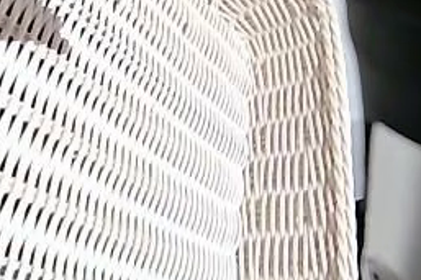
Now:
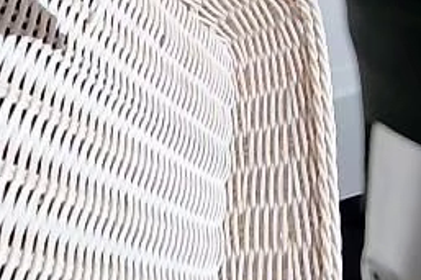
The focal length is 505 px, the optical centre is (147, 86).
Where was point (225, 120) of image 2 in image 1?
[243, 110]
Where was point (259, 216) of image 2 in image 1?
[275, 202]
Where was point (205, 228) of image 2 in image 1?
[224, 210]
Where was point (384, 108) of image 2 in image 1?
on the gripper
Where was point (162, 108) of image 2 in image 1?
[185, 91]
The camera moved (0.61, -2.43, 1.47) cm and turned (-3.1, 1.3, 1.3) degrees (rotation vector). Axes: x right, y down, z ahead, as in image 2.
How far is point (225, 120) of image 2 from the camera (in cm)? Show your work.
Same point in image 1: (243, 110)
Lens distortion: small
Without the rotation = (243, 110) rotated by (3.1, -1.3, -1.3) degrees = (231, 81)
Disparity in y = 81 - 120 = -39 px
Pixels from centre = 81 - 86 = -5 px
Depth = (focal length * move down - pixels from centre * move ahead) / disparity = (505 * (-2.43) - (-5) * 1.47) / (-39) = (-1227.15 - (-7.35)) / (-39) = -1219.8 / (-39) = 31.3 cm
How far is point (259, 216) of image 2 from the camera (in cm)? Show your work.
Same point in image 1: (275, 202)
Lens distortion: small
Without the rotation = (275, 202) rotated by (3.1, -1.3, -1.3) degrees = (264, 170)
Disparity in y = 170 - 216 = -46 px
Pixels from centre = 170 - 86 = 84 px
Depth = (focal length * move down - pixels from centre * move ahead) / disparity = (505 * (-2.43) - 84 * 1.47) / (-46) = (-1227.15 - 123.48) / (-46) = -1350.63 / (-46) = 29.4 cm
